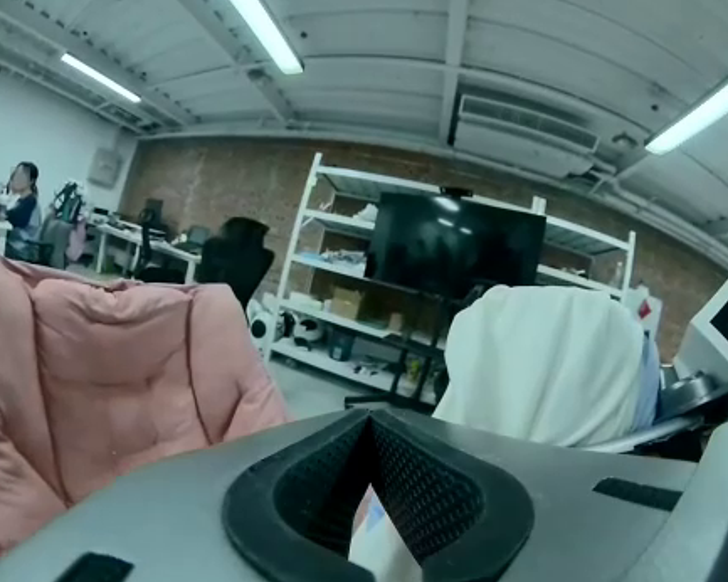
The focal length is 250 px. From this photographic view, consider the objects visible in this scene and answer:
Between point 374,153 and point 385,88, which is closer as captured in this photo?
point 385,88

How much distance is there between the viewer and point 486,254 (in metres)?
1.604

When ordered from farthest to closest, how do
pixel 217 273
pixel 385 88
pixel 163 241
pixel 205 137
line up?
1. pixel 205 137
2. pixel 163 241
3. pixel 385 88
4. pixel 217 273

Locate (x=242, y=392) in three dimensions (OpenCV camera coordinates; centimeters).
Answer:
(-28.9, 24.4, 55.3)

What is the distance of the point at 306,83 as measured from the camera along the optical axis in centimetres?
224.2

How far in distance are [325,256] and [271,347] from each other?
971 mm

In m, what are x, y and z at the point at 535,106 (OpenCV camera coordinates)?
(1.446, -1.548, 1.614)

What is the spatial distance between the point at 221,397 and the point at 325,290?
2216 mm

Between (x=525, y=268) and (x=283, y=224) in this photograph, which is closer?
(x=525, y=268)

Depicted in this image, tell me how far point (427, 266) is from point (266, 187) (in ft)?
7.761

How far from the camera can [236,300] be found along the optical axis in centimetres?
67.5

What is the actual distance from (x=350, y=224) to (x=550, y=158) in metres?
2.000

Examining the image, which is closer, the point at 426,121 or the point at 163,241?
the point at 426,121

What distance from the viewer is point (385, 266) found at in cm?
192.9

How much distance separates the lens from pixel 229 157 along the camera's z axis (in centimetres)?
313.6

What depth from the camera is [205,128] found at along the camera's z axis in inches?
126.21

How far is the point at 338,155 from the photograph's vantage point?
2.793 metres

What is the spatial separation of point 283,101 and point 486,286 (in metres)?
3.105

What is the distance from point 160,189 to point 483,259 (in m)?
4.804

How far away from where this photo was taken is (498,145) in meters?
2.057

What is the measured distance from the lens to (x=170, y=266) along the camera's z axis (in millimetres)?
2615

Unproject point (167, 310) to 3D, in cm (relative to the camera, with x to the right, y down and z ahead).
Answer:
(-47.4, 4.8, 52.4)

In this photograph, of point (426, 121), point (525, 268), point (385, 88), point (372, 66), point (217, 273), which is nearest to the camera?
point (217, 273)
